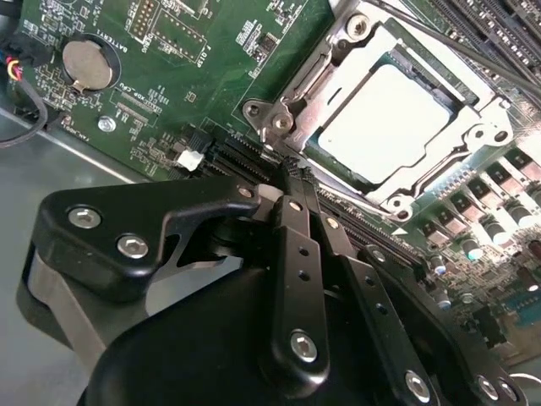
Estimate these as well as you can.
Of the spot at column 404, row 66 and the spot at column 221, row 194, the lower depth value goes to the spot at column 221, row 194.
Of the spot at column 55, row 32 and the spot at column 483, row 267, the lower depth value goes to the spot at column 55, row 32.
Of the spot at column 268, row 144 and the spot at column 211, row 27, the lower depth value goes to the spot at column 211, row 27.
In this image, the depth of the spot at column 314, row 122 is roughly 14 cm.
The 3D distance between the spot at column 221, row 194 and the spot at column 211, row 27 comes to 7 cm.
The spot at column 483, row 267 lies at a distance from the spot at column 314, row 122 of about 14 cm.
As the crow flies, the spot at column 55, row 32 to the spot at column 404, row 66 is 14 cm.
